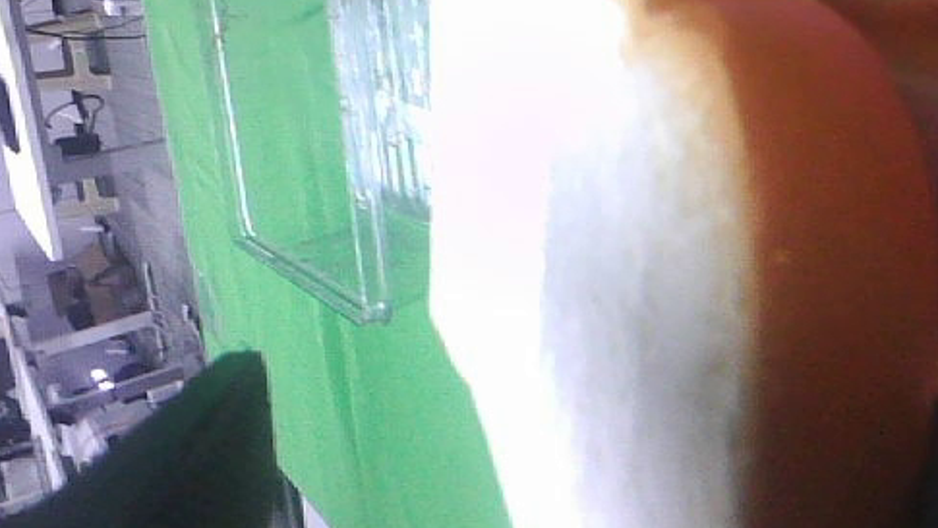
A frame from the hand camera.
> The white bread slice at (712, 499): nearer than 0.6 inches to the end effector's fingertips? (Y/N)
N.
